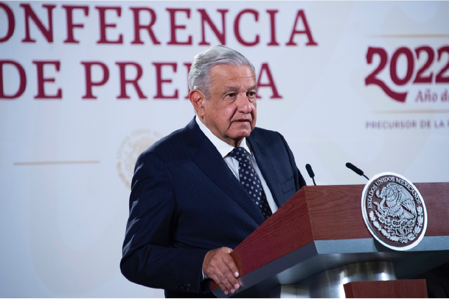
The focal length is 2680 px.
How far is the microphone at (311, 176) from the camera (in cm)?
652.8
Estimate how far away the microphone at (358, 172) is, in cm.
642.0
